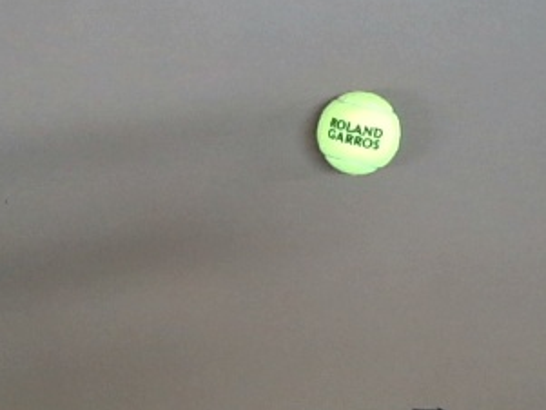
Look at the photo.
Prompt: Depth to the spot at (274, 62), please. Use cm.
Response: 59.9 cm

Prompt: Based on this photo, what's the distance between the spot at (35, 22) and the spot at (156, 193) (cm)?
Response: 18.1 cm

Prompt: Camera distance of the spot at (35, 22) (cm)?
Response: 58.5 cm

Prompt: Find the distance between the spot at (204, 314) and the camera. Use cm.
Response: 66.5 cm

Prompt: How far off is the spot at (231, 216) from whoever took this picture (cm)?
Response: 63.8 cm

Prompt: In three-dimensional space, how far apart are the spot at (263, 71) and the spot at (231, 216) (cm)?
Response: 13.4 cm

